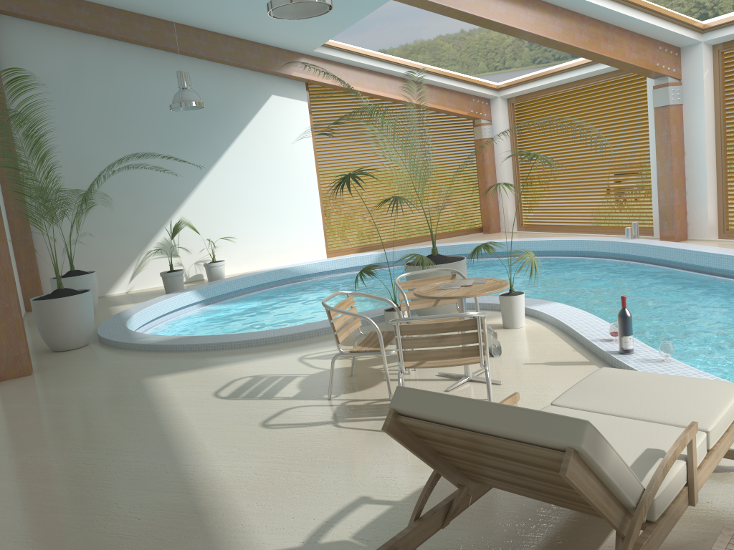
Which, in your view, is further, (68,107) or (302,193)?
(302,193)

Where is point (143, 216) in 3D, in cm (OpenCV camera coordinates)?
(-416, -109, 1182)

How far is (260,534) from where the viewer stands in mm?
2977

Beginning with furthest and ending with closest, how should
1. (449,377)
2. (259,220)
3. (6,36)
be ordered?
(259,220), (6,36), (449,377)

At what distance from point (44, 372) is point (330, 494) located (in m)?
4.54

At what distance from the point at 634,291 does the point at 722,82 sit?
156 inches

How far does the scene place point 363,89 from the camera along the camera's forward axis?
43.1ft

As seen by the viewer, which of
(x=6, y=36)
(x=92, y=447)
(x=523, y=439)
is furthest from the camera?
(x=6, y=36)

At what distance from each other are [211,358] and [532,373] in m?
3.19

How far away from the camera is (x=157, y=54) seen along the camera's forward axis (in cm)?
1168

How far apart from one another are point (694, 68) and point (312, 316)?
23.0ft

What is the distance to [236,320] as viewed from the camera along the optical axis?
30.9 feet

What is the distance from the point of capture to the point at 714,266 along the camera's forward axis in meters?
8.60

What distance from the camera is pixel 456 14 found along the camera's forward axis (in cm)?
840

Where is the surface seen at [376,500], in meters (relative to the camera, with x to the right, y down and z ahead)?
(0.05, 1.12, 3.17)

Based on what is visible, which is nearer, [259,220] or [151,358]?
[151,358]

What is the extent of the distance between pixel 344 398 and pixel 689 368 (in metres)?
2.40

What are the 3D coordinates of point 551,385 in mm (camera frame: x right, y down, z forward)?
(1303, 782, 4488)

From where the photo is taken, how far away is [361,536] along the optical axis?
2.86 m

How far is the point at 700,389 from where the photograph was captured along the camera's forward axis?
9.69 ft

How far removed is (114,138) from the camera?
37.7 feet

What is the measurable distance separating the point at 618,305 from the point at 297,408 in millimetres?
4709

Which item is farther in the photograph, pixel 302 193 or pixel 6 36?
pixel 302 193
